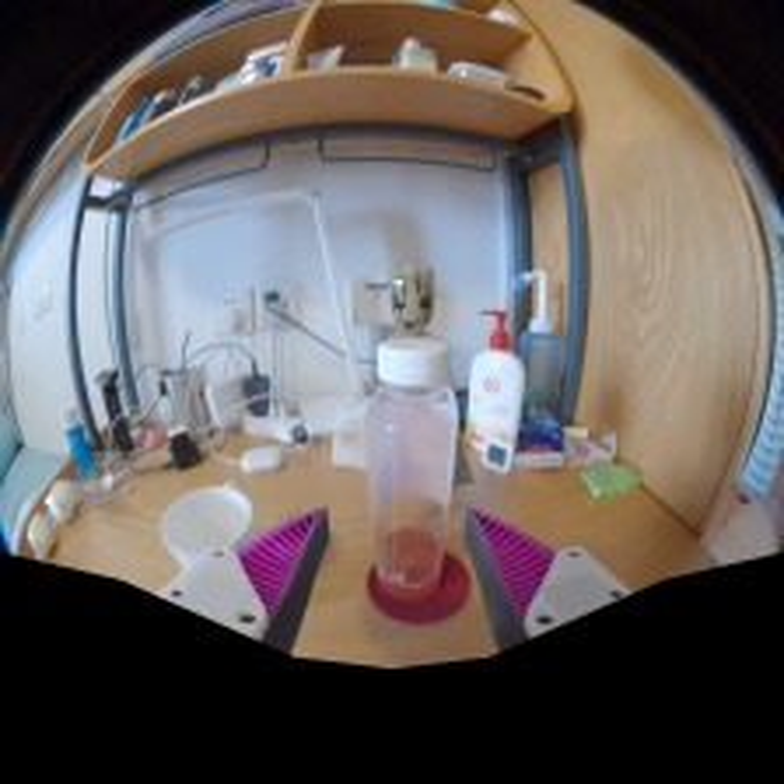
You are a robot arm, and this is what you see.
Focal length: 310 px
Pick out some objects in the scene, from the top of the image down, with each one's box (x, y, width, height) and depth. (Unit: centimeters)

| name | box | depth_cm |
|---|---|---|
| white desk lamp | [147, 189, 221, 255] | 44.9 |
| white lotion pump bottle | [514, 270, 46, 146] | 42.7 |
| white lotion pump bottle | [466, 312, 59, 140] | 36.9 |
| clear plastic bottle | [522, 329, 38, 84] | 42.8 |
| clear plastic bottle | [364, 336, 94, 266] | 14.9 |
| black power adapter | [245, 371, 25, 45] | 45.5 |
| blue small box | [518, 413, 46, 42] | 39.8 |
| black power adapter | [168, 427, 35, 42] | 36.1 |
| green packet | [581, 466, 59, 31] | 29.7 |
| white mug | [161, 483, 98, 84] | 19.7 |
| red round coaster | [368, 553, 101, 70] | 20.7 |

